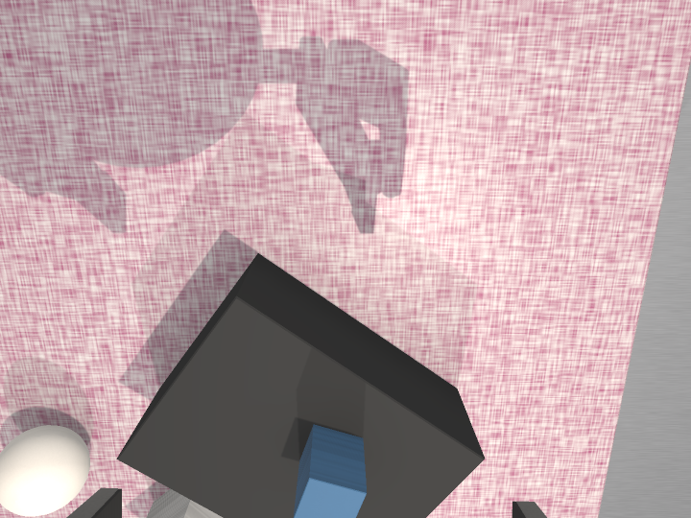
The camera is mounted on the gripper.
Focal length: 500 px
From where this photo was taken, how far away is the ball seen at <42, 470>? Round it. 32 centimeters
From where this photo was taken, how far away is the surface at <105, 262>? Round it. 32 centimeters
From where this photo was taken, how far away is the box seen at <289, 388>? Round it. 27 centimeters
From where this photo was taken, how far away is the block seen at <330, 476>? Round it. 24 centimeters
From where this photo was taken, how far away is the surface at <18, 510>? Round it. 32 centimeters
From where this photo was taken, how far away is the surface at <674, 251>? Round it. 101 centimeters
